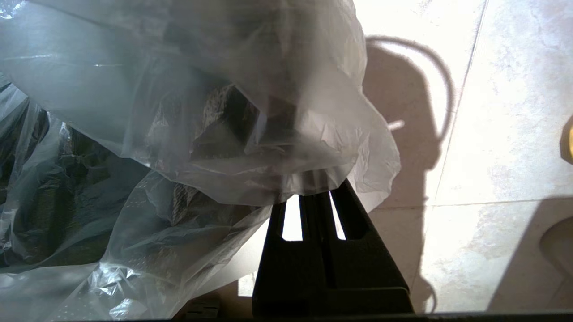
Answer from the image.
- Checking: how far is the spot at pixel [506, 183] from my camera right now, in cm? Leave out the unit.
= 45.0
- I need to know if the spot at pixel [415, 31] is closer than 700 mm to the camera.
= yep
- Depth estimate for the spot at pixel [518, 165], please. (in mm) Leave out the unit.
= 435
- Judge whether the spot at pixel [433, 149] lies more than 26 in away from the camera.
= nope
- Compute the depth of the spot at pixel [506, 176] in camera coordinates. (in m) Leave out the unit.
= 0.444
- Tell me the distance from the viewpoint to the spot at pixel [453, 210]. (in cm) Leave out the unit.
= 47.3
